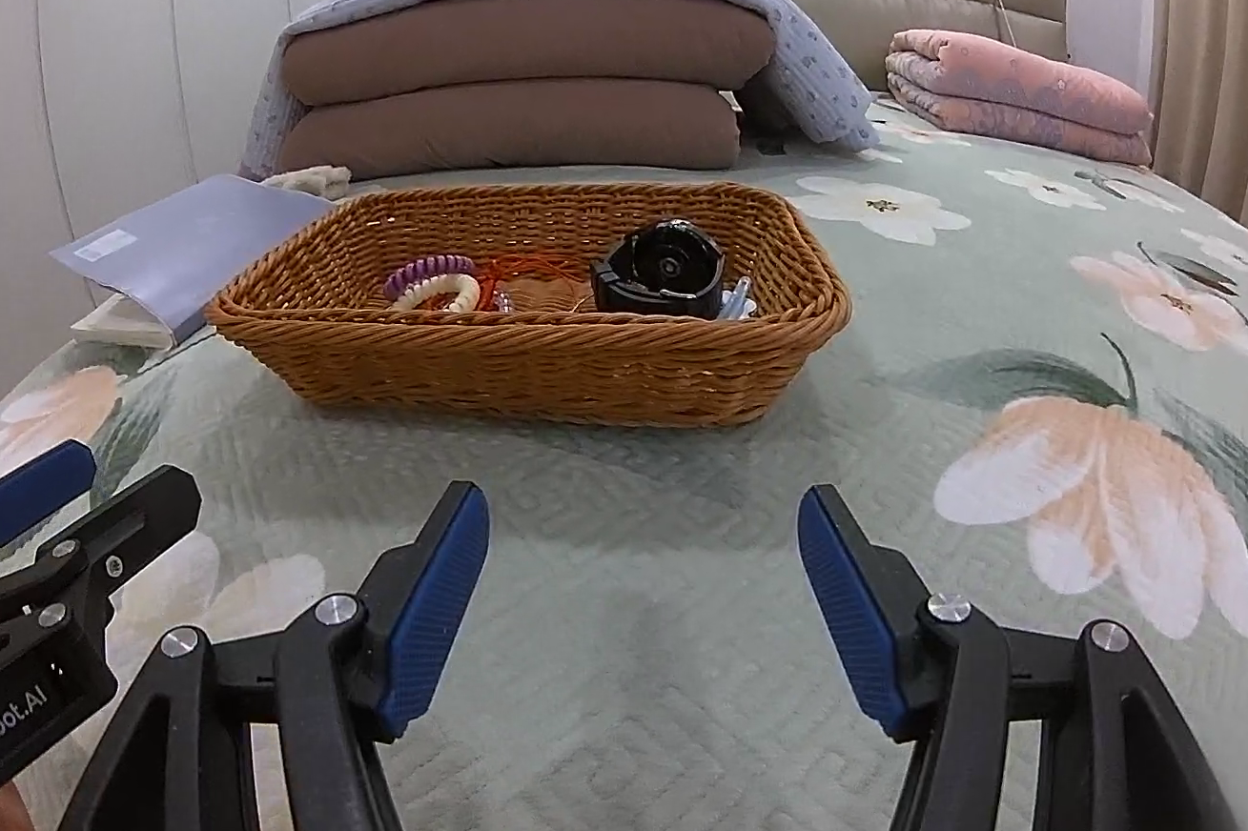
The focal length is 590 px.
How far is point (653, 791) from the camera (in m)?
0.119
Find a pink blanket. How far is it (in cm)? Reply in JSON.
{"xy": [1023, 95], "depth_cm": 98.8}
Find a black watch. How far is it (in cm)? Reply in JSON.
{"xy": [665, 271], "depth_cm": 30.1}
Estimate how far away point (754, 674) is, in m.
0.151
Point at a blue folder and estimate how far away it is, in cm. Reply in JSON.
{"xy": [184, 242], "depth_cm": 38.4}
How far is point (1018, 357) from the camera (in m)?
0.295
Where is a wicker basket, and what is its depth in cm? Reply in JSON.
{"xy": [537, 366], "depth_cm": 22.2}
